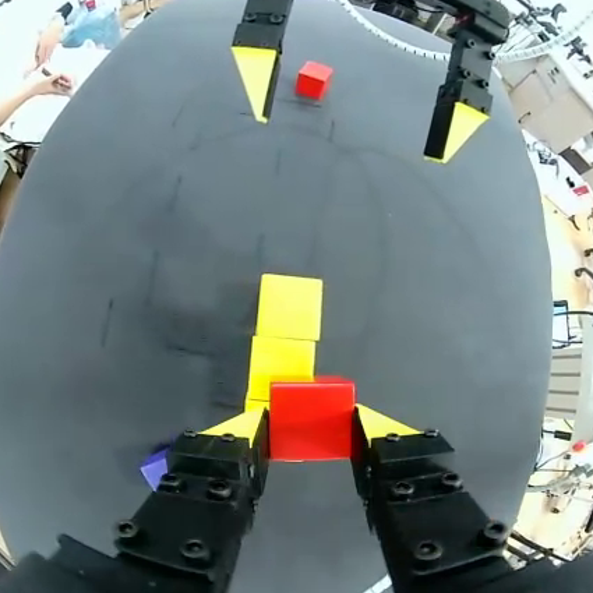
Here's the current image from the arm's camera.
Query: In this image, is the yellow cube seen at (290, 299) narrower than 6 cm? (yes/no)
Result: Yes.
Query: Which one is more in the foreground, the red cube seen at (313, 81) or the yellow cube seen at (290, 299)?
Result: The yellow cube.
